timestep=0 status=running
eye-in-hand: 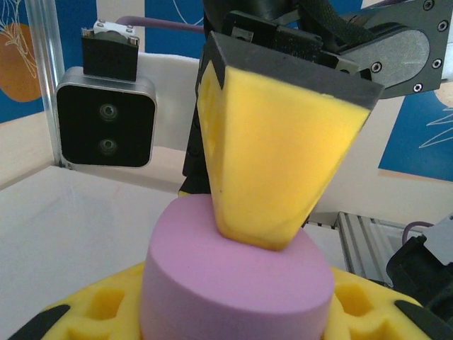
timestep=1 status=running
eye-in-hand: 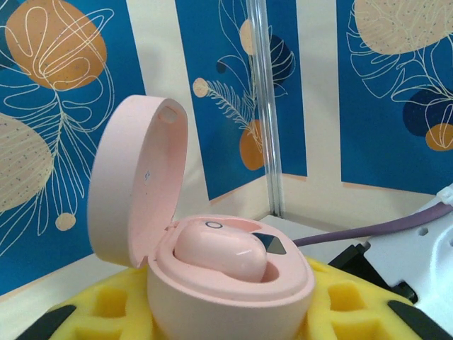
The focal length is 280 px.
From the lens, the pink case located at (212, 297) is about 5 cm away.
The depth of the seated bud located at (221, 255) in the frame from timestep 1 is 6 cm.
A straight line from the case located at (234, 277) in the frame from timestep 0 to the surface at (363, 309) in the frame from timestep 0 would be 4 cm long.
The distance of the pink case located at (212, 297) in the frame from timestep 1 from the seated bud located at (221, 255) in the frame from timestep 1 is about 1 cm.
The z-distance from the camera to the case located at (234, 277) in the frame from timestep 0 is 5 cm.
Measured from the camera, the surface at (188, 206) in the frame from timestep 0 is 7 cm away.
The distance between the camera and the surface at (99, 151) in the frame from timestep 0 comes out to 13 cm.
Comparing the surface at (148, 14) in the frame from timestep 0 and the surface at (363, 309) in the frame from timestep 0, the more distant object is the surface at (148, 14) in the frame from timestep 0.
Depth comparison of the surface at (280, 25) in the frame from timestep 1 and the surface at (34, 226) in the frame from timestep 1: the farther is the surface at (280, 25) in the frame from timestep 1.
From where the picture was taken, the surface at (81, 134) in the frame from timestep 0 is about 13 cm away.
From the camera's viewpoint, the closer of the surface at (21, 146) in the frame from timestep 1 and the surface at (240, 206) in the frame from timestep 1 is the surface at (21, 146) in the frame from timestep 1.
